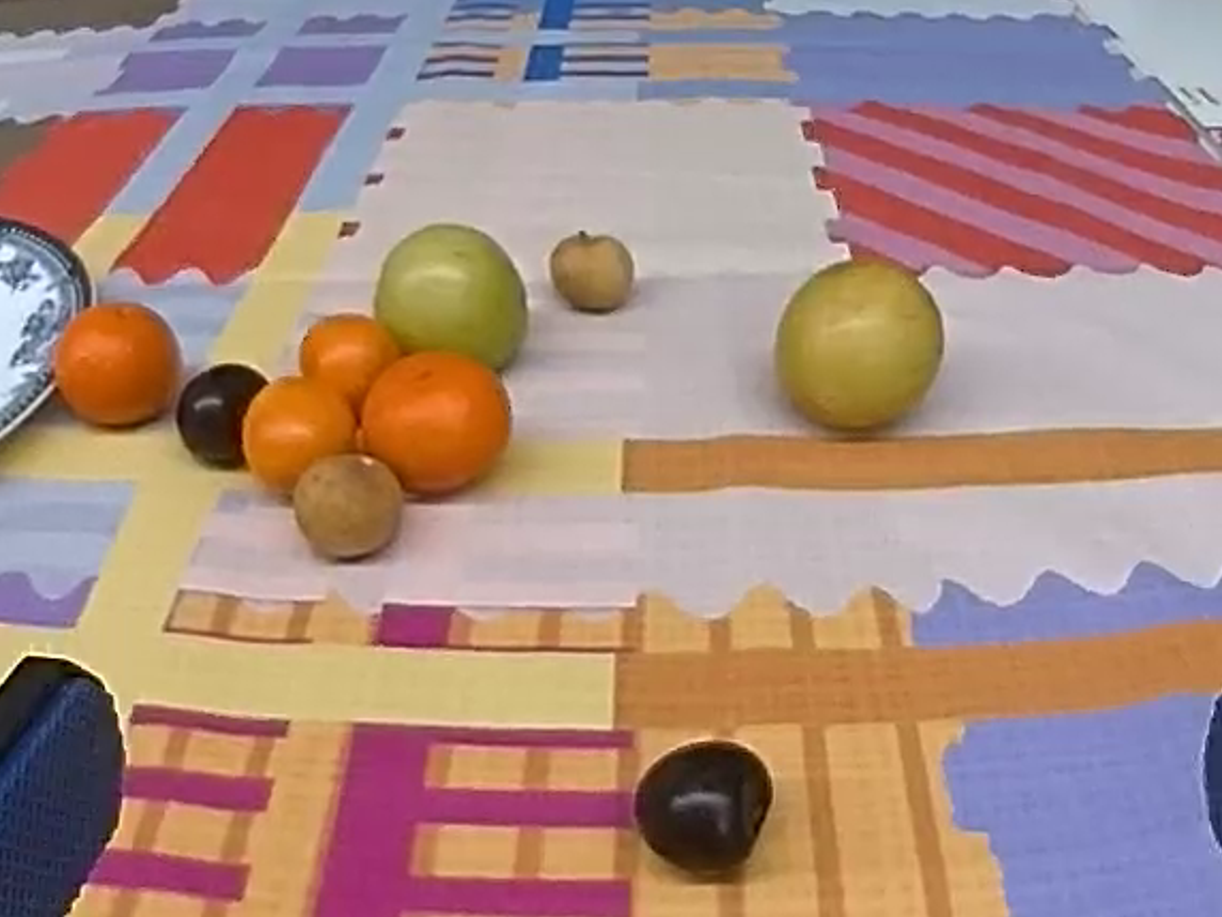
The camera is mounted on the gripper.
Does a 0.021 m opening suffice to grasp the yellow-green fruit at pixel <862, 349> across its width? No
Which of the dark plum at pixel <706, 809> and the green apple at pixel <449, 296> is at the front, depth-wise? The dark plum
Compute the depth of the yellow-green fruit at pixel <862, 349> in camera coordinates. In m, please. Approximately 0.366 m
